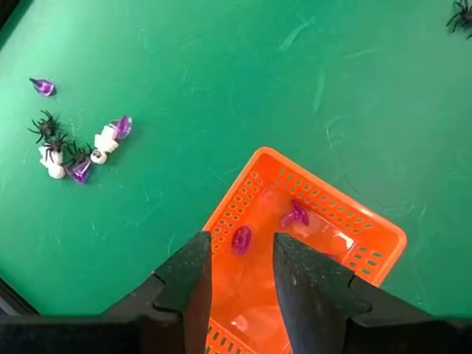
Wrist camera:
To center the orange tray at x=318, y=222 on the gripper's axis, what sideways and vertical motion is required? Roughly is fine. Right: 75 millimetres, down: 63 millimetres
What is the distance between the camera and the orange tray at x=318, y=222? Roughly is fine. 269 millimetres
